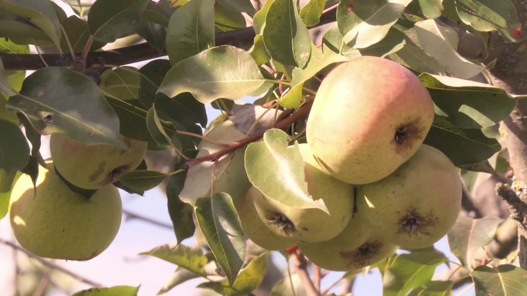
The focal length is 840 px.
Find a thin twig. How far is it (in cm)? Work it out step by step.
Location: (251, 138)
Endpoints: (186, 166), (310, 109)
Span in pixels = sqrt((310 - 186)^2 + (166 - 109)^2) = 136 px
Actual span: about 8.0 cm
Distance = focal length * actual span / span in pixels = 840 * 8.0 / 136 = 49.4 cm
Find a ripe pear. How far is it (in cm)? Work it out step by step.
Location: (368, 119)
Endpoints: (325, 167), (411, 71)
Span in pixels = sqrt((411 - 325)^2 + (167 - 71)^2) = 129 px
Actual span: about 6.7 cm
Distance = focal length * actual span / span in pixels = 840 * 6.7 / 129 = 43.6 cm
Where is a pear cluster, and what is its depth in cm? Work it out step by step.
Location: (363, 172)
Endpoints: (313, 261), (417, 78)
Span in pixels = sqrt((417 - 313)^2 + (261 - 78)^2) = 210 px
Actual span: about 11.5 cm
Distance = focal length * actual span / span in pixels = 840 * 11.5 / 210 = 46.0 cm
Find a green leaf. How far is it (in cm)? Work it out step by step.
Location: (68, 107)
Endpoints: (22, 84), (127, 146)
Span in pixels = sqrt((127 - 22)^2 + (146 - 84)^2) = 122 px
Actual span: about 6.8 cm
Distance = focal length * actual span / span in pixels = 840 * 6.8 / 122 = 46.8 cm
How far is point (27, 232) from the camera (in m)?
0.599
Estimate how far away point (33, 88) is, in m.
0.485
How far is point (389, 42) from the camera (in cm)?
47.8
